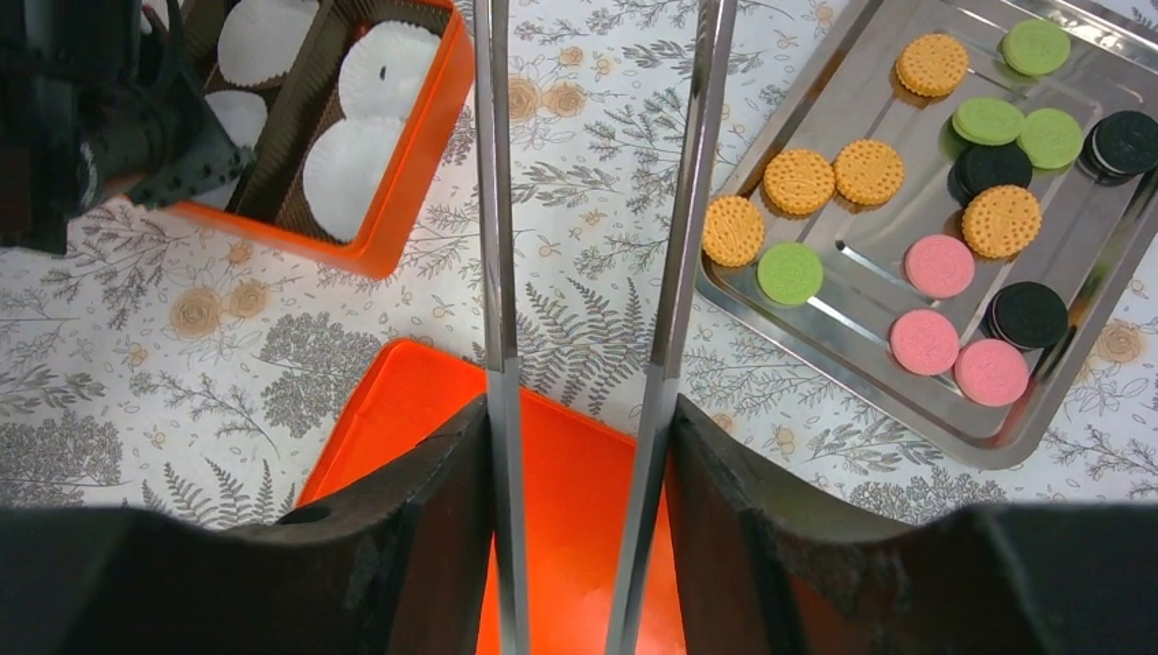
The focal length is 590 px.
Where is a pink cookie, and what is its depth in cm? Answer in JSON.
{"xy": [990, 369], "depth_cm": 38.7}
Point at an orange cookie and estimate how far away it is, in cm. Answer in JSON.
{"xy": [798, 173], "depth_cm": 41.8}
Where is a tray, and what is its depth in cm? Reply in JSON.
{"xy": [845, 105], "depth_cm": 44.1}
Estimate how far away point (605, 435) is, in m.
0.399
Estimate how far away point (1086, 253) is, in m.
0.406
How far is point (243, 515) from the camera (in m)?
0.406
